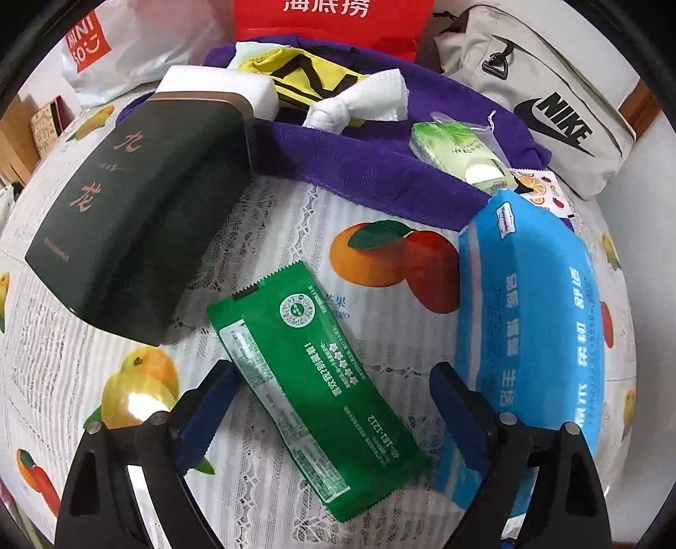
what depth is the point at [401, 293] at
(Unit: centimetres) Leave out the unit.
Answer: 13.9
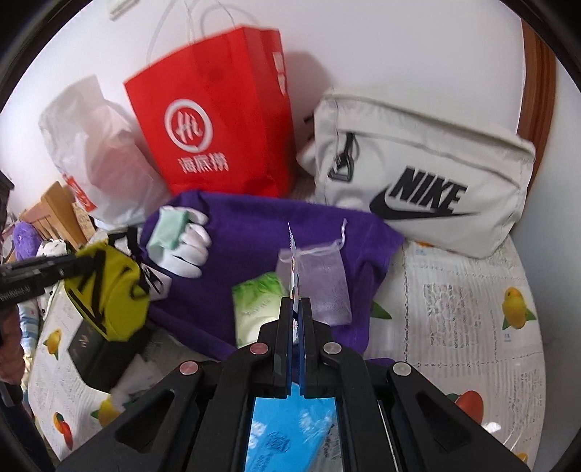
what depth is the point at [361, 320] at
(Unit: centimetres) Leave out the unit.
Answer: 18.9
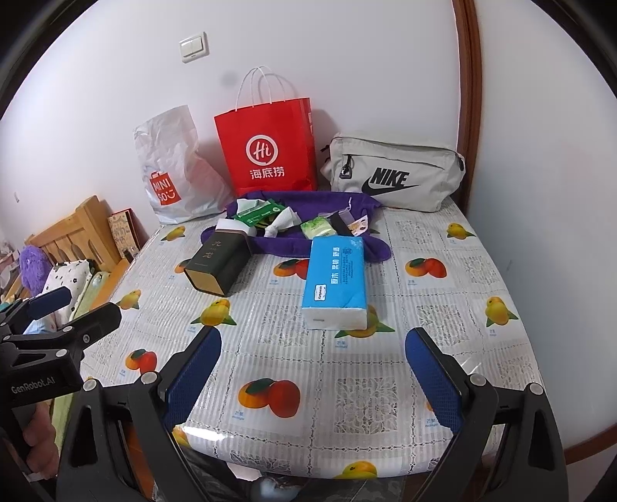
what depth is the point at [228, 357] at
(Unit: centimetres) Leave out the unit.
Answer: 31.8
